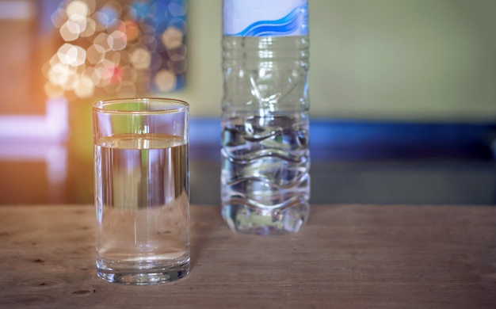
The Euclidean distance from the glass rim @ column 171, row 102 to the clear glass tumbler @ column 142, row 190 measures 7.0 cm.
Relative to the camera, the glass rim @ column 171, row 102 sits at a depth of 75.1 cm.
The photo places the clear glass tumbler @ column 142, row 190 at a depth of 72.1 cm.
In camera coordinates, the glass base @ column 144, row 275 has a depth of 71.7 cm.
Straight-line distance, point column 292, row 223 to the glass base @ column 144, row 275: 21.8 cm.
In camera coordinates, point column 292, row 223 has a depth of 90.6 cm.
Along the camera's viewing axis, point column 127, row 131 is 72.0 cm out.
